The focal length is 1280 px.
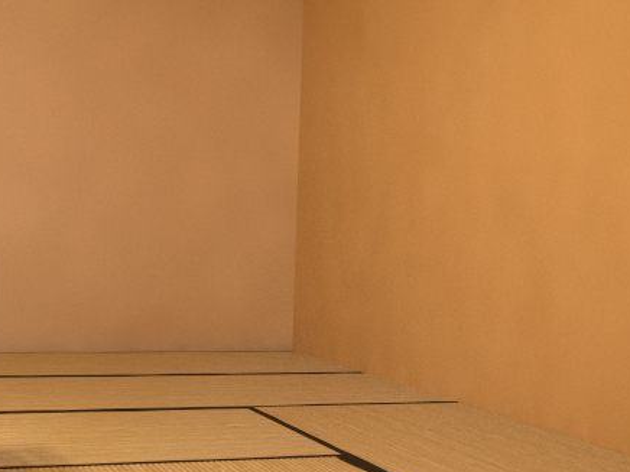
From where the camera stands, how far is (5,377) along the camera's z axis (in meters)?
5.13

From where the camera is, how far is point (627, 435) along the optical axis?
3707 millimetres

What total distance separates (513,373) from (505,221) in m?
0.53

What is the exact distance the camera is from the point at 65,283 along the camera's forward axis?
6.21 metres

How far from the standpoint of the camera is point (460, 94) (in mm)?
4834

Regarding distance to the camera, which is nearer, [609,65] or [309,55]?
[609,65]

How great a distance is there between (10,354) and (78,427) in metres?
2.21

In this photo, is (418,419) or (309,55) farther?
(309,55)

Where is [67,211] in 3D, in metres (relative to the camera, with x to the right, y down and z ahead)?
(-1.19, -0.12, 6.21)

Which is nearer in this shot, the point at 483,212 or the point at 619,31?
the point at 619,31

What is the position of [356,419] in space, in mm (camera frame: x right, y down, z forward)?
(138, 612, 4259)

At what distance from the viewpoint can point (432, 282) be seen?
16.5 ft

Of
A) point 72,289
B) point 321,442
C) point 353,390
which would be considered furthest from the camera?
point 72,289

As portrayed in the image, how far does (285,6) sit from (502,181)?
2.42 meters

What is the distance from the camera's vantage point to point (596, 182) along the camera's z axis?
12.8 ft

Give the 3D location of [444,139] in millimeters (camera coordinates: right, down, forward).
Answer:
(502, -375, 4953)

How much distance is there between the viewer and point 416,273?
516 cm

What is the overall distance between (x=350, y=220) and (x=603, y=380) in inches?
87.2

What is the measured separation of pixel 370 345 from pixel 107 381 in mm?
1182

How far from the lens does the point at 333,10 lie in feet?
20.3

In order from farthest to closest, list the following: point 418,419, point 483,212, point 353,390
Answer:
point 353,390, point 483,212, point 418,419

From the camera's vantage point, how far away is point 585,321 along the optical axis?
3.95 meters

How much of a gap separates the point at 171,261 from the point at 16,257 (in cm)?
74
